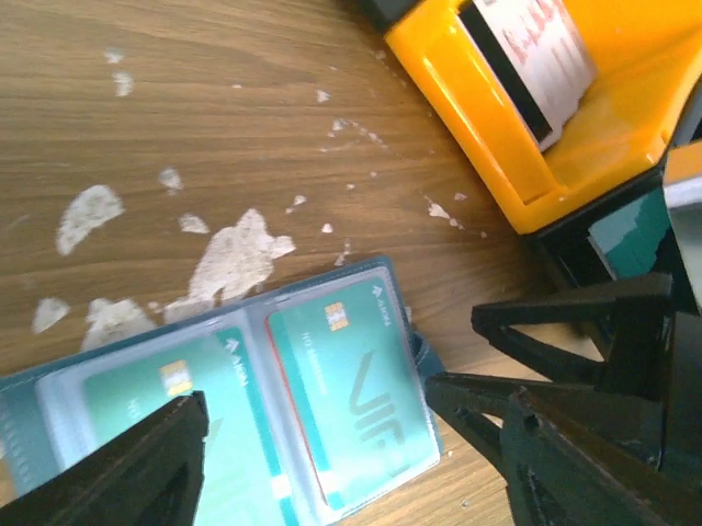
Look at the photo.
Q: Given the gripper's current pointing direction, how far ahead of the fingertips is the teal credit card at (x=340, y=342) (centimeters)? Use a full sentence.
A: Ignoring sideways offset, the teal credit card at (x=340, y=342) is ahead of the fingertips along the gripper's axis by 7.7 centimeters.
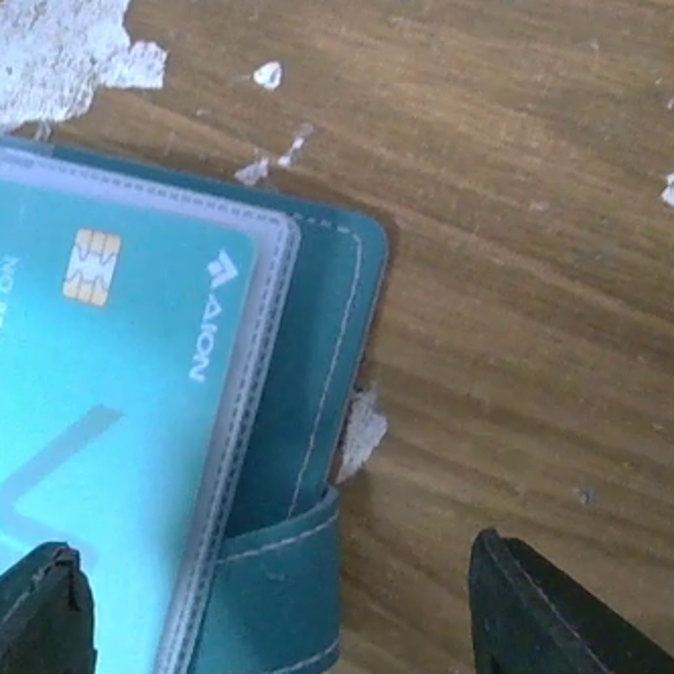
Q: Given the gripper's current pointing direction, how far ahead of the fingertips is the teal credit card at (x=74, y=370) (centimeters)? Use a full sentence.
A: Ignoring sideways offset, the teal credit card at (x=74, y=370) is ahead of the fingertips along the gripper's axis by 3.2 centimeters.
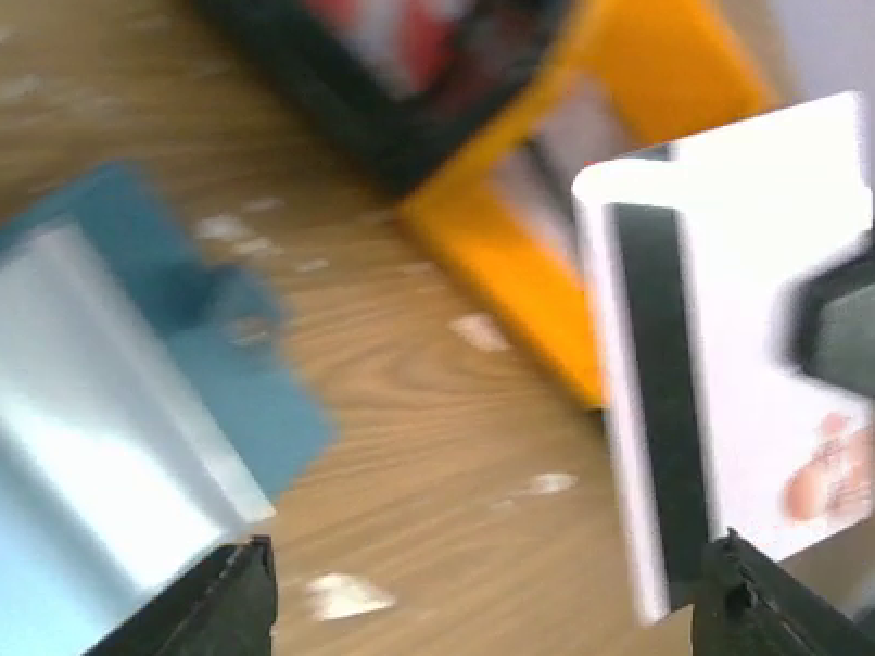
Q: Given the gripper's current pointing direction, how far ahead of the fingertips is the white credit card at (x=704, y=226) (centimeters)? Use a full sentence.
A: Ignoring sideways offset, the white credit card at (x=704, y=226) is ahead of the fingertips along the gripper's axis by 6.4 centimeters.
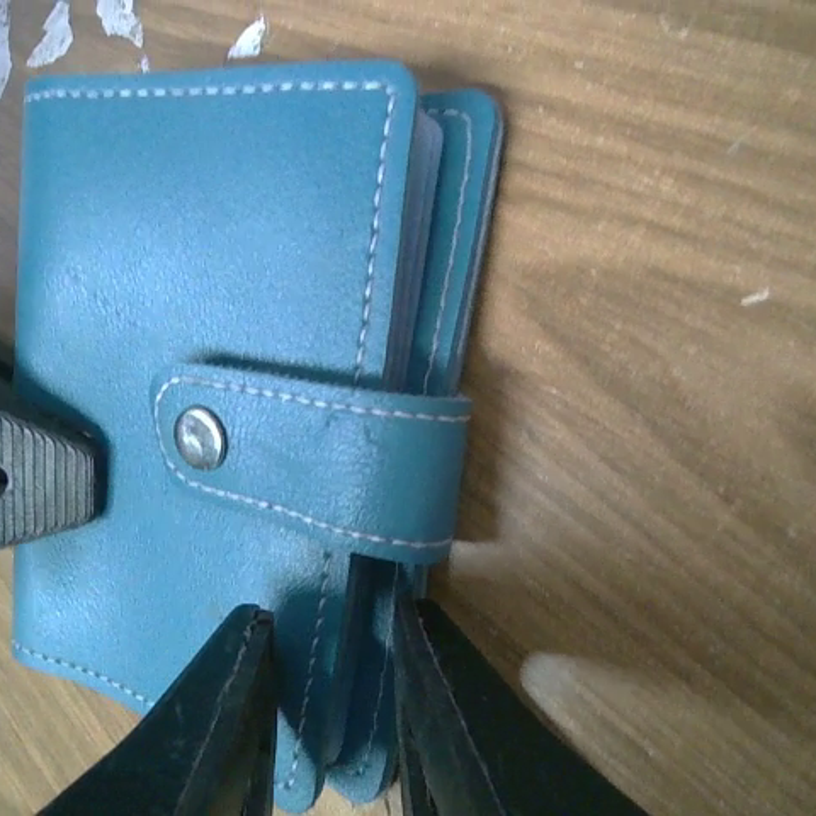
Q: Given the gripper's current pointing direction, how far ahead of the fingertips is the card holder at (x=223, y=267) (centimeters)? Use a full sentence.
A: Ignoring sideways offset, the card holder at (x=223, y=267) is ahead of the fingertips along the gripper's axis by 2.3 centimeters.
